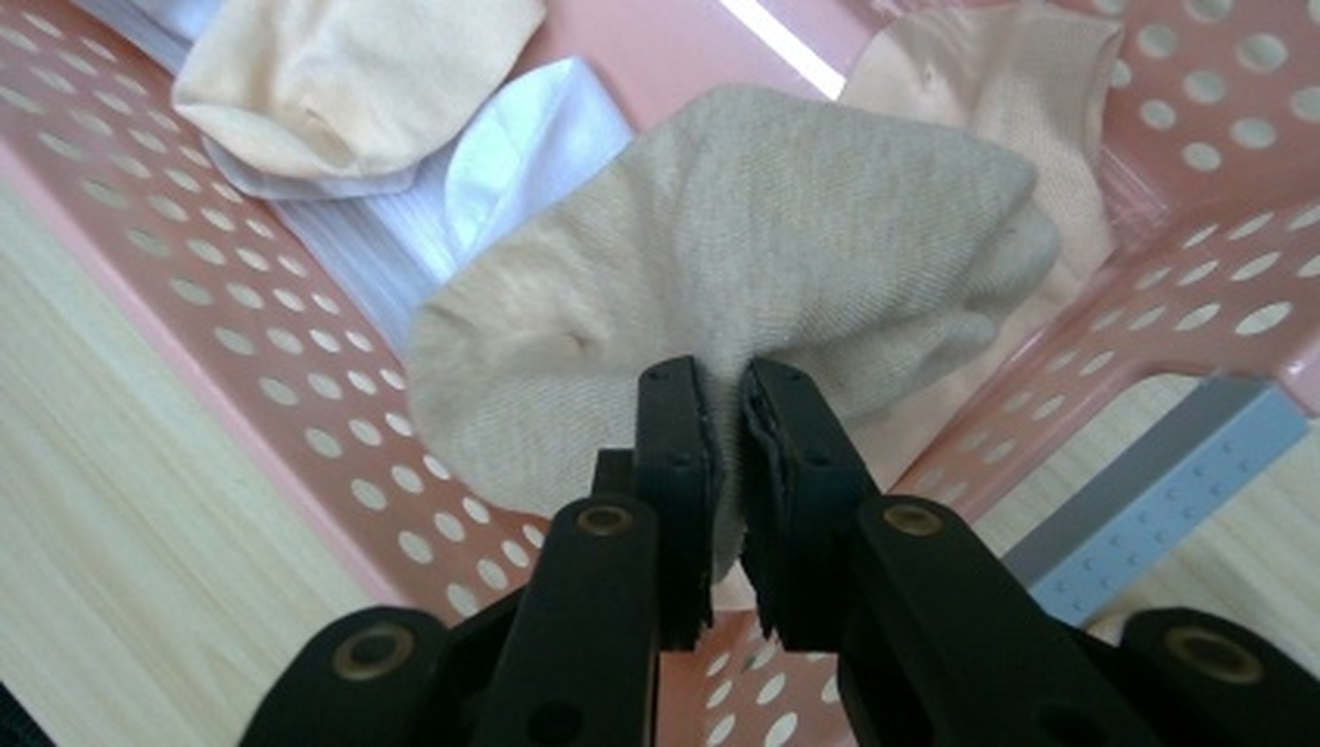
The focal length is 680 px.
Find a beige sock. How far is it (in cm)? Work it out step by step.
Location: (331, 85)
Edges: (175, 90), (493, 90)
Size in pixels = 493 - 175 = 318 px
True size ≈ 8.4 cm
Depth = focal length * true size / size in pixels = 680 * 8.4 / 318 = 18.0 cm
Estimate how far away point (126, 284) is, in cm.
13.4
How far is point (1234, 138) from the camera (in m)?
0.157
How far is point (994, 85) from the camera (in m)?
0.178
